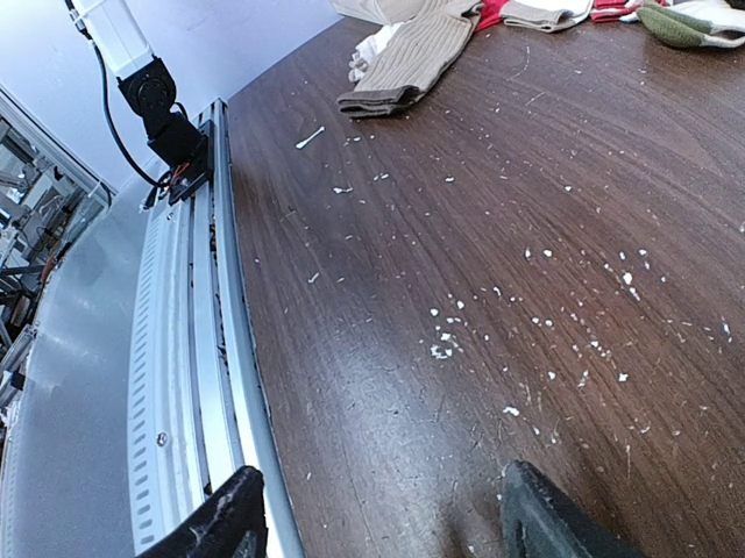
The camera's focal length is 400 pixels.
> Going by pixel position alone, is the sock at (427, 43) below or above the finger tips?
Above.
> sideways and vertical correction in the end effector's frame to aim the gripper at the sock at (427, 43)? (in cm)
Right: 4.5 centimeters, then up: 15.9 centimeters.
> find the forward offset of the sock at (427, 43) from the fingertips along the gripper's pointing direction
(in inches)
12.7 inches.
